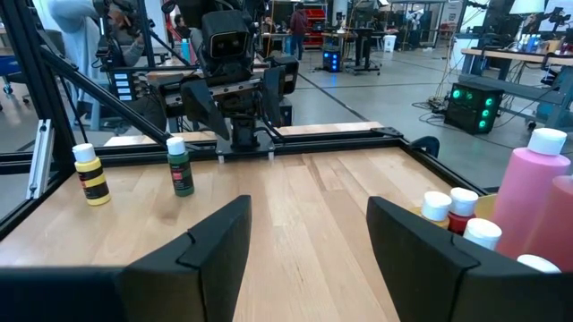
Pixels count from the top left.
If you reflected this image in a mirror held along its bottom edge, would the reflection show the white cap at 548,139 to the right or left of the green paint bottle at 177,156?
right

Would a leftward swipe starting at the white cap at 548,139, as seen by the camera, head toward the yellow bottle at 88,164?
yes

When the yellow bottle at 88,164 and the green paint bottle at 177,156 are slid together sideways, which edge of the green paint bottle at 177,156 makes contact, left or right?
left

